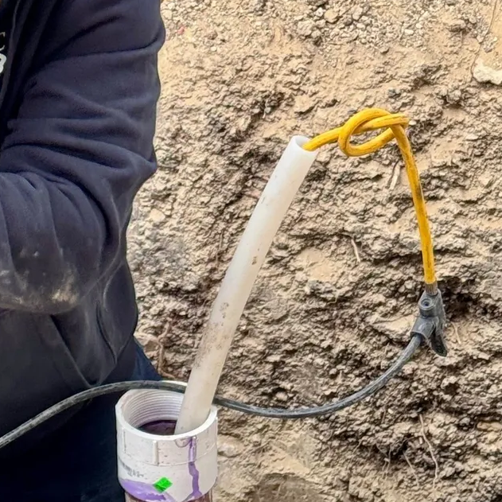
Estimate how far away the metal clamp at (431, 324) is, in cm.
222.7
